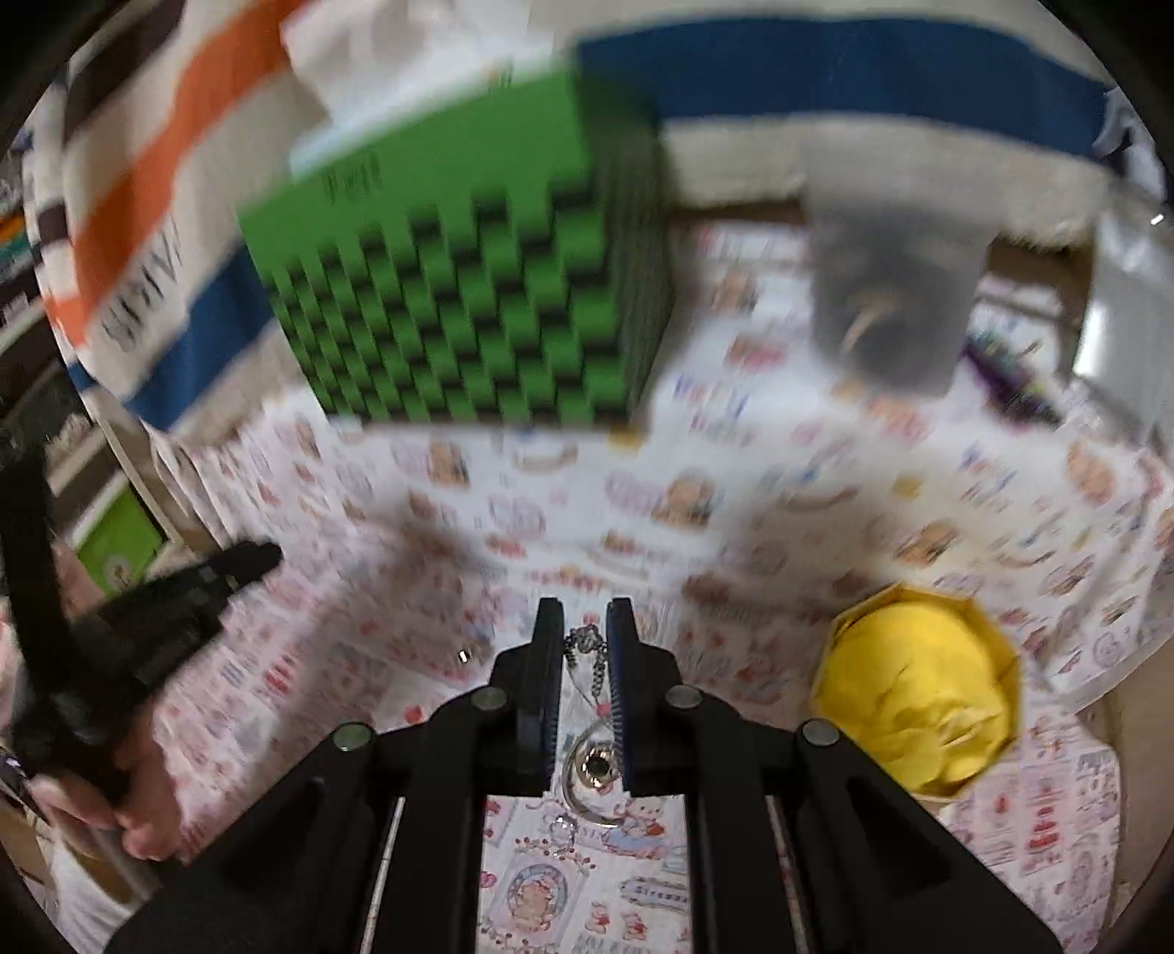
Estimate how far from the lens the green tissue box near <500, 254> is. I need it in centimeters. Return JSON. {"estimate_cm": 13.1}
